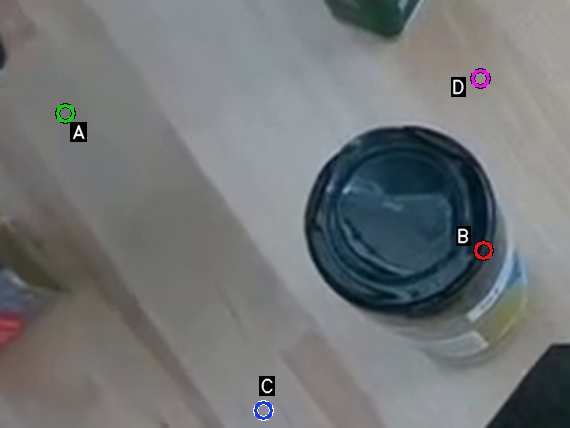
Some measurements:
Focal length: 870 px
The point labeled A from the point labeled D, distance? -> 0.304 m
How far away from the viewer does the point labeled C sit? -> 0.457 m
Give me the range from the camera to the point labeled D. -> 0.308 m
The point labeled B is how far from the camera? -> 0.186 m
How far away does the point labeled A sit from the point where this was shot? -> 0.545 m
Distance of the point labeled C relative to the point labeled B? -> 0.291 m
